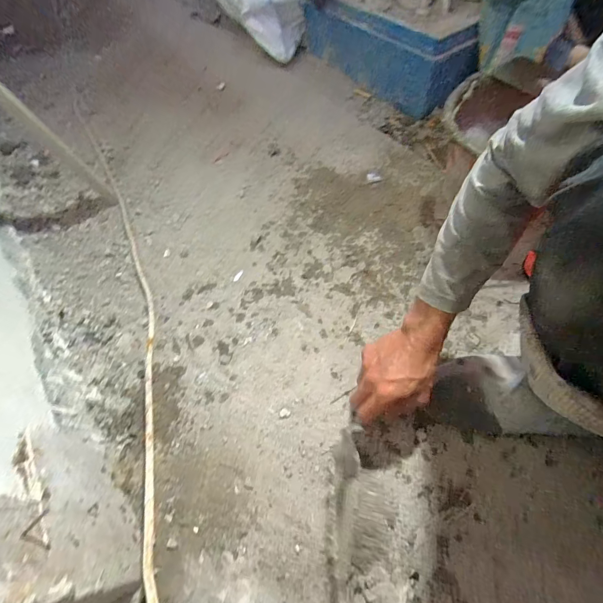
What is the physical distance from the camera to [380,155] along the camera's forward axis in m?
0.86

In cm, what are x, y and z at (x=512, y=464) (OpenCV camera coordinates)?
(31.3, 23.8, 50.7)

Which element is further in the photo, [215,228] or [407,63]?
[407,63]

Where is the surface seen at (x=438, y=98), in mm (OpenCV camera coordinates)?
(383, -569, 910)

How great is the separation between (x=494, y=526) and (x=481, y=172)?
469 millimetres

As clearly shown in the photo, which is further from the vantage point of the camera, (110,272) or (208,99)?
(208,99)

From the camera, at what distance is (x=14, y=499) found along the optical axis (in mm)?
318

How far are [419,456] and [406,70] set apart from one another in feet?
3.06

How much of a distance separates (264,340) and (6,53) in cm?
202.1

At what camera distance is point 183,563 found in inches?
17.87

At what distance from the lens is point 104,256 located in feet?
2.41

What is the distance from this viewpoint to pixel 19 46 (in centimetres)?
153.4

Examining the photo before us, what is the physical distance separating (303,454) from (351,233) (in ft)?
1.50

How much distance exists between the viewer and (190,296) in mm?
684

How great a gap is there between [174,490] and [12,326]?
346mm

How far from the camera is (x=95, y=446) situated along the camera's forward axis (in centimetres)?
47.7

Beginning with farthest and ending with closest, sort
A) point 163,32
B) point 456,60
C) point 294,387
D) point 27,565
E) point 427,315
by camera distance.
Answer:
point 163,32 > point 456,60 > point 294,387 > point 427,315 > point 27,565

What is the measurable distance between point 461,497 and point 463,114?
2.314 feet

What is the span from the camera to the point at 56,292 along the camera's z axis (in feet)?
2.21

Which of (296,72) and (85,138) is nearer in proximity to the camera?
(85,138)

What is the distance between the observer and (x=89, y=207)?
32.53 inches

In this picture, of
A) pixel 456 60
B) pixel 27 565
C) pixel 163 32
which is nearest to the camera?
pixel 27 565

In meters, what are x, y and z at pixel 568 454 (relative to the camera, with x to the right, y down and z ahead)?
(0.395, 0.224, 0.505)
